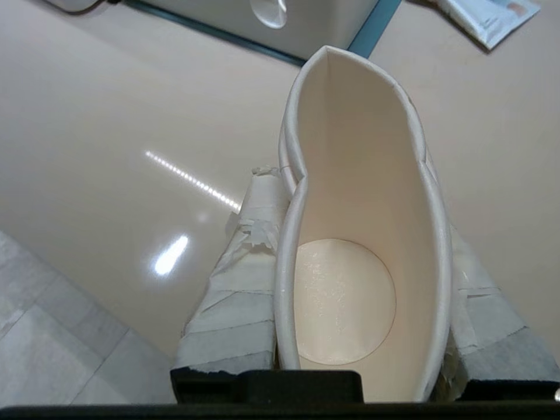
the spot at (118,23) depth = 0.456 meters.
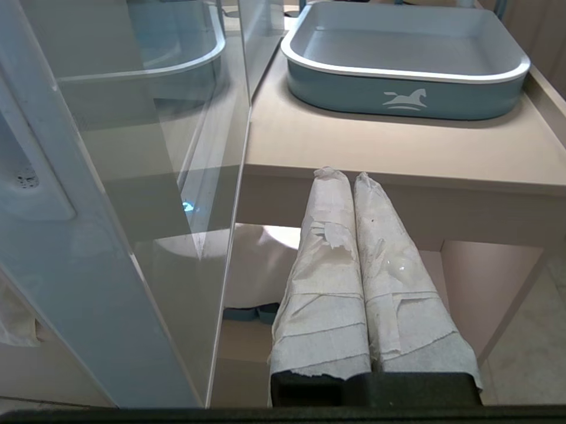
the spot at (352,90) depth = 0.486 meters.
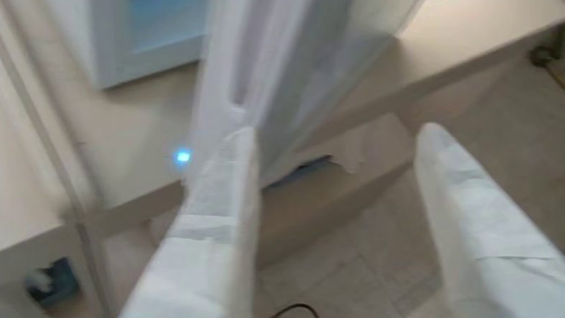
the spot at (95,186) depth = 0.414 meters.
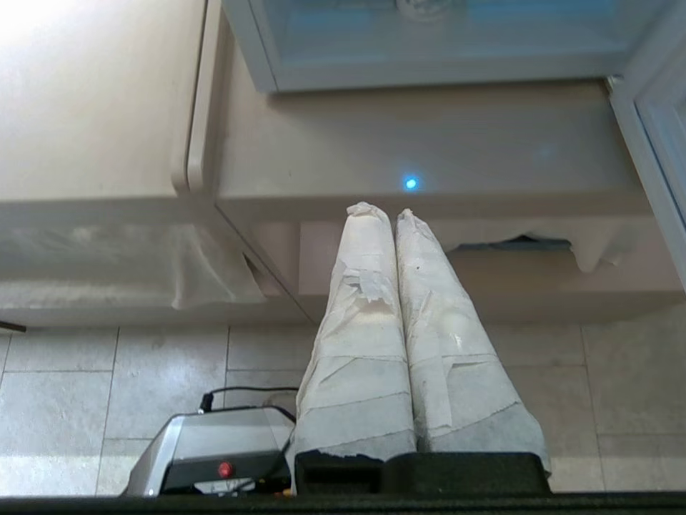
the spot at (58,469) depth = 1.254 meters.
